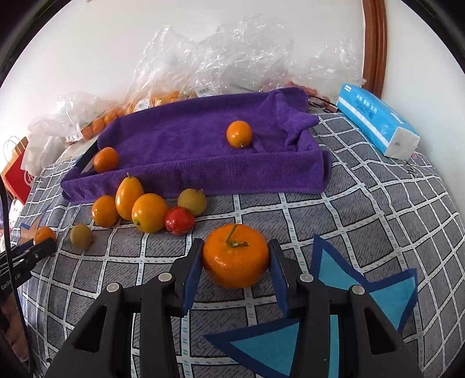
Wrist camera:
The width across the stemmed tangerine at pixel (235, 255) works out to 3.9 centimeters.
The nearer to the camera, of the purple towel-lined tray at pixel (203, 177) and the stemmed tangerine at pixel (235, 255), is the stemmed tangerine.
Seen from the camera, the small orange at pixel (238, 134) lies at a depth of 19.9 centimeters.
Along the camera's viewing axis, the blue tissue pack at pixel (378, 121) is 18.1 centimeters out.
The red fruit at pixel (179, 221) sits 13.3 centimeters from the camera.
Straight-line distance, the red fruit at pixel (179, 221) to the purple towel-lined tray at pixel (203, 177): 4.5 centimeters.
